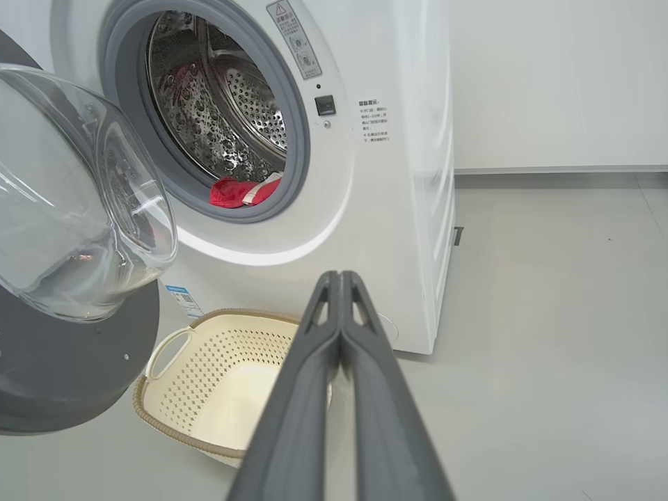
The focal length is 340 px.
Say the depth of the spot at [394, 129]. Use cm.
about 33.3 centimeters
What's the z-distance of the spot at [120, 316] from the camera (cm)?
about 36.3 centimeters
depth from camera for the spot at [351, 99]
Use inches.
about 12.9 inches
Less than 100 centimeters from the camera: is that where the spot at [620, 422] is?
yes
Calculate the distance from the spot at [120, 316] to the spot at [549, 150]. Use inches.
about 36.3 inches
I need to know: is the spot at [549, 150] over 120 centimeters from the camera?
no
